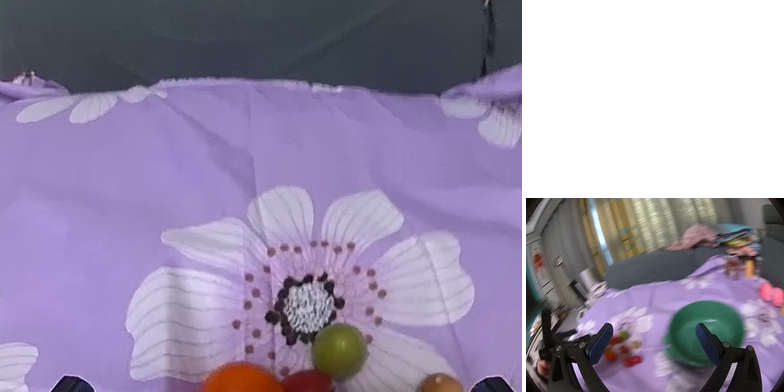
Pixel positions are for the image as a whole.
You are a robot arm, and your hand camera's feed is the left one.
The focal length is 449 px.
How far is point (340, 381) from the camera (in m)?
0.263
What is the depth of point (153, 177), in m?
0.389
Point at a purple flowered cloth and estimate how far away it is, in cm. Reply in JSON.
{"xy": [112, 261], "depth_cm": 30.6}
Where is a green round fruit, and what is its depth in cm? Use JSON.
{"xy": [338, 350], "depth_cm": 24.1}
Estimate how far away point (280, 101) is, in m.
0.523
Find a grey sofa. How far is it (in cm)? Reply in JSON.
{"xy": [242, 14], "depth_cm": 55.4}
